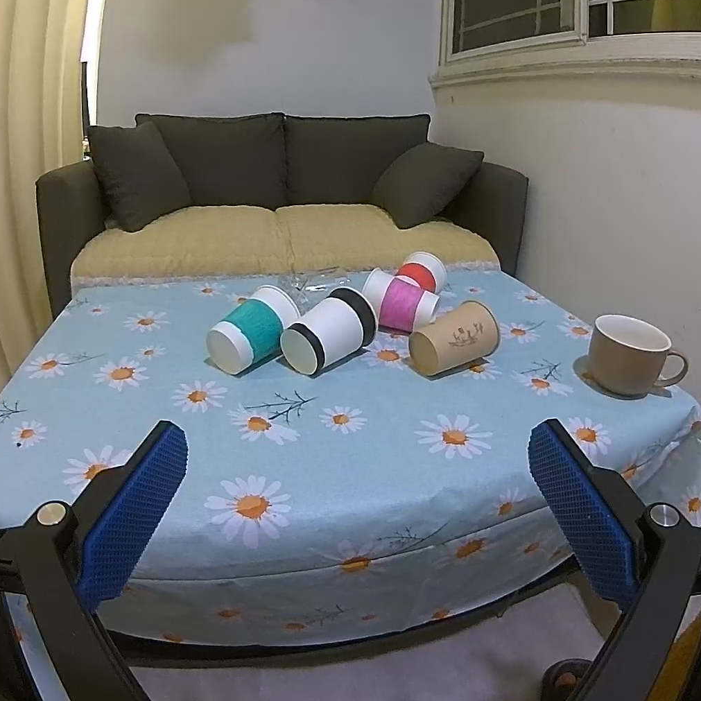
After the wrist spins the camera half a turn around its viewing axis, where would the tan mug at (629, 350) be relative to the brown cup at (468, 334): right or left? left
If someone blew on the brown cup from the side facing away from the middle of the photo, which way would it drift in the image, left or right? left
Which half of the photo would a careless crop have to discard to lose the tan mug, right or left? right
